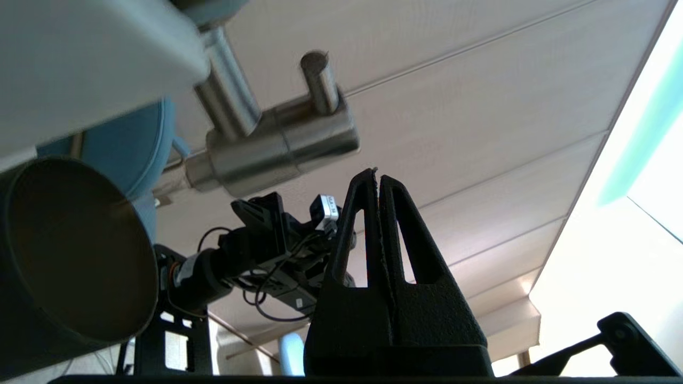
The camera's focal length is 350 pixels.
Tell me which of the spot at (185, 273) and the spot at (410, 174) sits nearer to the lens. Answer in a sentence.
The spot at (185, 273) is in front.

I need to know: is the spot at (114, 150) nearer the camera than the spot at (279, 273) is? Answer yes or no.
No.

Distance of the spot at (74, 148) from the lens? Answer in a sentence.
I'd say 75.5 cm.

